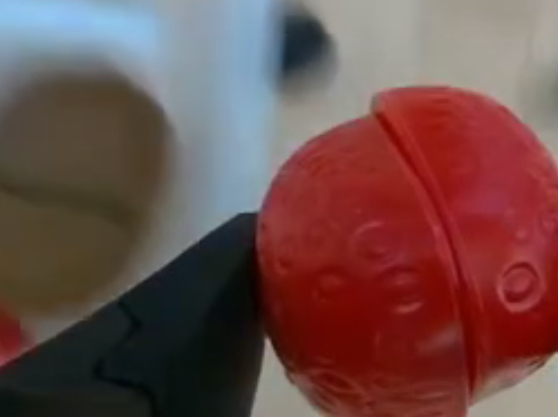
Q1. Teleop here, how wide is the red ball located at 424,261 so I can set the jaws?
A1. About 42 mm, judging by the image.

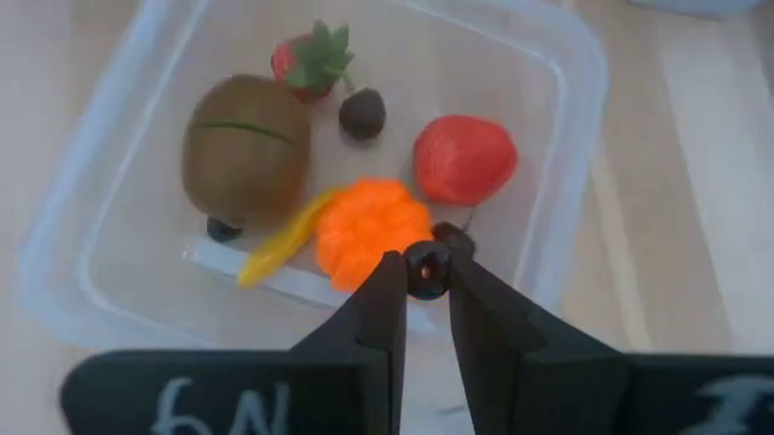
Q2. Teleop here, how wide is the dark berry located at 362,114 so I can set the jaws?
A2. About 25 mm, judging by the image.

